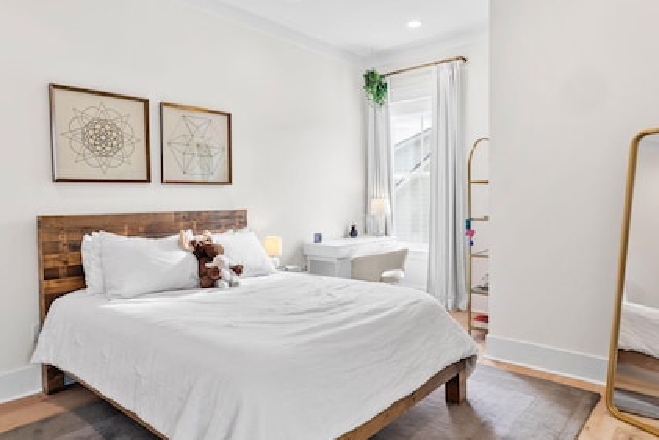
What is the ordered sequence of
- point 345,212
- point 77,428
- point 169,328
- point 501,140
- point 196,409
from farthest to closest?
point 345,212
point 501,140
point 77,428
point 169,328
point 196,409

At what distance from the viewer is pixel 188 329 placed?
86.3 inches

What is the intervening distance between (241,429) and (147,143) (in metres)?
2.54

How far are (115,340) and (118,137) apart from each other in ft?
5.25

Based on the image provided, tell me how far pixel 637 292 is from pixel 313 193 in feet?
10.3

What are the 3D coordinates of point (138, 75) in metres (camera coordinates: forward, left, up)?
(3.49, 1.41, 1.08)

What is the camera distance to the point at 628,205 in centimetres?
260

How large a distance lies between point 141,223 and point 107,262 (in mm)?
517

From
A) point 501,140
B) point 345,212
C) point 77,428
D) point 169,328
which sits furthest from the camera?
point 345,212

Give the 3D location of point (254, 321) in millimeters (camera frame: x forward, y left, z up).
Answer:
(2339, 359, -489)

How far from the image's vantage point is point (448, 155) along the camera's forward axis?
4.78 metres

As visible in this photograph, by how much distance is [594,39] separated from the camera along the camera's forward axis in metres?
2.86

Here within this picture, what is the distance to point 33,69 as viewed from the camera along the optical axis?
2996mm

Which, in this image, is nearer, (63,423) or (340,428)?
(340,428)

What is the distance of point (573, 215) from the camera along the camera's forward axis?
3.03 meters

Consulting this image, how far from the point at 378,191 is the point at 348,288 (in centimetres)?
272

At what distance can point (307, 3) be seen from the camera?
3.97 m

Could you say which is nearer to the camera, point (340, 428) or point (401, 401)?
point (340, 428)

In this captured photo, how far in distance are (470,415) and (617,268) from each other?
1.29m

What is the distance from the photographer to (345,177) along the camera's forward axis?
535 cm

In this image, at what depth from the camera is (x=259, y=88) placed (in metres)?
4.35

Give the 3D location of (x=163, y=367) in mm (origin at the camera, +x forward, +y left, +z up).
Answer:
(2062, 693, -613)

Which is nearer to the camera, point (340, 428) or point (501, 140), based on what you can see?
point (340, 428)
